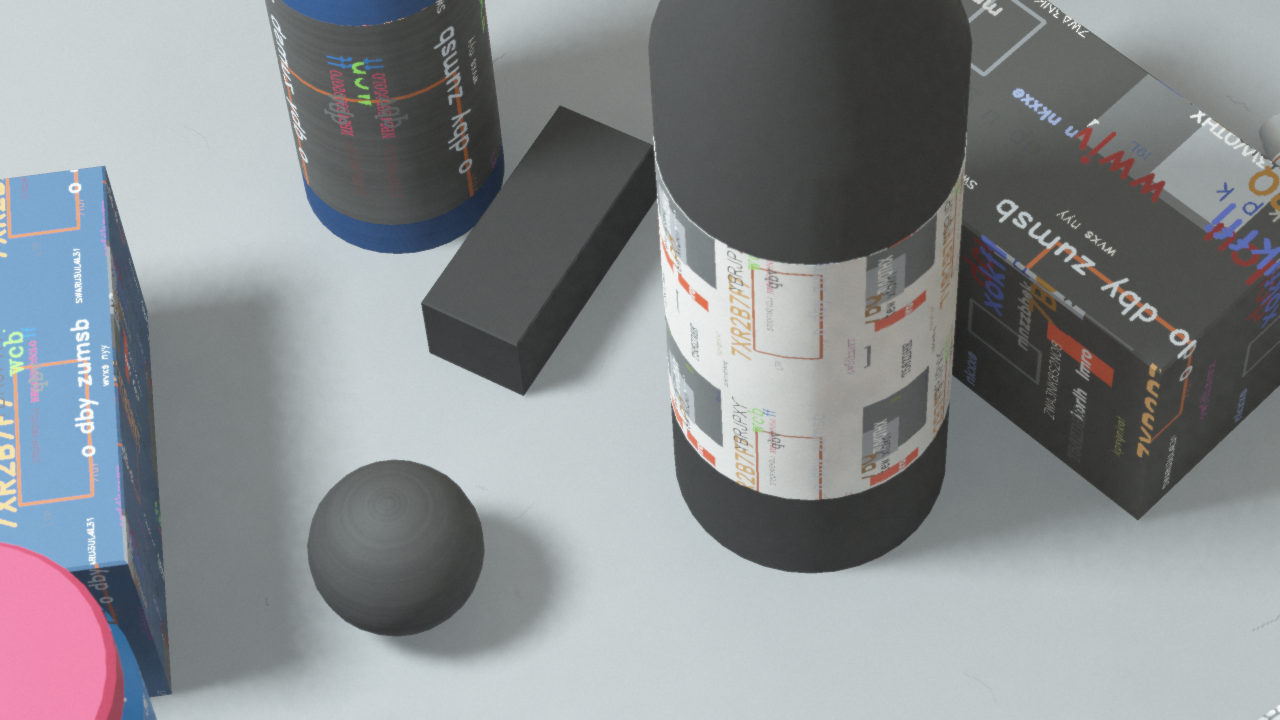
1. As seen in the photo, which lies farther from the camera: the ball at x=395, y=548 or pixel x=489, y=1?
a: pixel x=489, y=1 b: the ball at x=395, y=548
a
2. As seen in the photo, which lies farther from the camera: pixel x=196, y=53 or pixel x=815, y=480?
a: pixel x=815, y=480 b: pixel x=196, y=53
b
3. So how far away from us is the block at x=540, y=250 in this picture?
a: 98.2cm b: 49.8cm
a
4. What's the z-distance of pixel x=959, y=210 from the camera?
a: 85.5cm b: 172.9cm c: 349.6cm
a
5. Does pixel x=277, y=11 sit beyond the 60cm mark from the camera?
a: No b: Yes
b
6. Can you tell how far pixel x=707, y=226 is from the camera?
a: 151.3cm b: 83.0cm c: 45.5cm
b
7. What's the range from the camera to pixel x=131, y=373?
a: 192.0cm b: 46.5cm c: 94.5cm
c
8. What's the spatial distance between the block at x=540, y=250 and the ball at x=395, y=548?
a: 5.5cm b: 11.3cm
b
